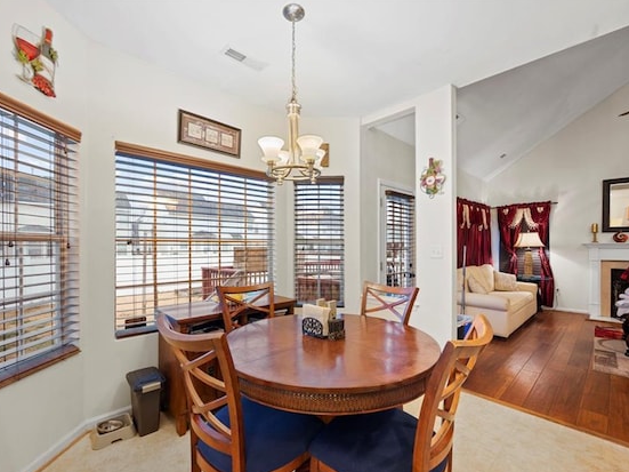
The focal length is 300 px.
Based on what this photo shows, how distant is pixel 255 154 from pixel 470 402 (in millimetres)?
2979

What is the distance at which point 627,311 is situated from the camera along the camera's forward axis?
3332 mm

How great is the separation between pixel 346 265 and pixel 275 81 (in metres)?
1.99

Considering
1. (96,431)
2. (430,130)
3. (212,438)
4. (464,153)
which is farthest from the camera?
(464,153)

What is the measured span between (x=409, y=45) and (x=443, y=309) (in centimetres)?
222

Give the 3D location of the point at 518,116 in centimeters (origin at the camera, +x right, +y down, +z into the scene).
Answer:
(300, -176, 444)

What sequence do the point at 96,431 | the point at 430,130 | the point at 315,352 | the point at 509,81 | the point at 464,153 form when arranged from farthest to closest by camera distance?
the point at 464,153 → the point at 509,81 → the point at 430,130 → the point at 96,431 → the point at 315,352

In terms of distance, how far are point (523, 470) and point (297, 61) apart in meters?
3.10

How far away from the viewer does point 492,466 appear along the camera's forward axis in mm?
1724

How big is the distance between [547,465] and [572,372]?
5.82 feet

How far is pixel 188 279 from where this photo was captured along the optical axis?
102 inches

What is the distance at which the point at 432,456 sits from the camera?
3.37 ft

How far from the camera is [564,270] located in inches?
221

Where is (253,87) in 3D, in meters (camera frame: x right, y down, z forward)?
(-0.56, -1.37, 2.77)

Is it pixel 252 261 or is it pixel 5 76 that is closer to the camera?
pixel 5 76

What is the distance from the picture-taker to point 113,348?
216cm

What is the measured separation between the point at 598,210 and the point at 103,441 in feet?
23.9

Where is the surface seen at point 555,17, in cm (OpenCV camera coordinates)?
(157, -142, 198)

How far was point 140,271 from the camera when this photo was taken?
2.35m

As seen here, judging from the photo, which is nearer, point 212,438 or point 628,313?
point 212,438

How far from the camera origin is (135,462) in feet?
5.72

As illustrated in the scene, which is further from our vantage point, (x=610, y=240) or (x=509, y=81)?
(x=610, y=240)

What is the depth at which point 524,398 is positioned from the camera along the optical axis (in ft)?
8.19
